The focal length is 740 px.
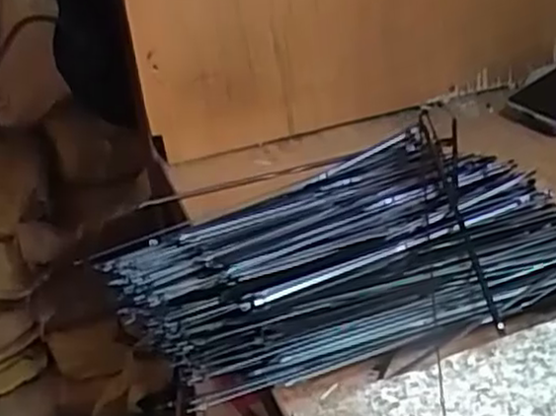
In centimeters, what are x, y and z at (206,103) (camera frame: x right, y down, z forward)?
(-6.9, -10.3, 73.1)

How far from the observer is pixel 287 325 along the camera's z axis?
1.532ft

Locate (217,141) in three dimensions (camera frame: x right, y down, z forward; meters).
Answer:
(-0.061, -0.067, 0.754)

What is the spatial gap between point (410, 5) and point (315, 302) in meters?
0.40

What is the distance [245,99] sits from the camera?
2.461 ft

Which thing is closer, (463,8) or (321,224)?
(321,224)

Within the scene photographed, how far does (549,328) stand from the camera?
455 mm

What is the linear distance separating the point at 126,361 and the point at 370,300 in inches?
41.27

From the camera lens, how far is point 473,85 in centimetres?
81.6

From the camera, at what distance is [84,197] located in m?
1.21

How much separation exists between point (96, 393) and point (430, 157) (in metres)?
1.00

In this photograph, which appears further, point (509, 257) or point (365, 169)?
point (365, 169)

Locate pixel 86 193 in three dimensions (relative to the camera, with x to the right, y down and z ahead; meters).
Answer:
(-0.309, -0.023, 1.211)

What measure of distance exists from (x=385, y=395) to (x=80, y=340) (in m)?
1.10

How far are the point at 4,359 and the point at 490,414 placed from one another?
3.926 feet

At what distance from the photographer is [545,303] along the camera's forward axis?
18.53 inches

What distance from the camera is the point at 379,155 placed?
61.7 cm

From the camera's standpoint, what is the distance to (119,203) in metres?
1.22

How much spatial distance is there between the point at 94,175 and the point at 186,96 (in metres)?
0.59

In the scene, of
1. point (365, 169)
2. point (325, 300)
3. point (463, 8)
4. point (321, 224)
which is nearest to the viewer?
point (325, 300)

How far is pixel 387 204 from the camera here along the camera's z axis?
54.9cm

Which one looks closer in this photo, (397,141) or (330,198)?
(330,198)

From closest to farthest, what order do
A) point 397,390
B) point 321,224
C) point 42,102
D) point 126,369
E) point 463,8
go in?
point 397,390 → point 321,224 → point 463,8 → point 42,102 → point 126,369
